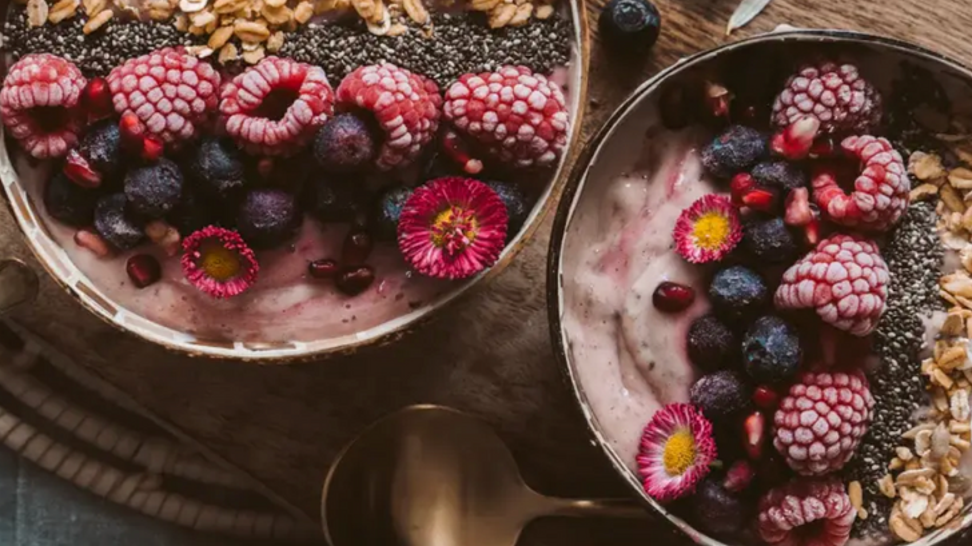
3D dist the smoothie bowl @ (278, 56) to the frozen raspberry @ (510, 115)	2.1 in.
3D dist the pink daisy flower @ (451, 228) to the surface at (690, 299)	2.2 in.
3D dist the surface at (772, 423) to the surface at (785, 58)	3.1 in.
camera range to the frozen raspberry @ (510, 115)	18.5 in.
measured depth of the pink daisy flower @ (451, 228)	18.5 in.
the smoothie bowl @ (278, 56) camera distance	19.2 in.
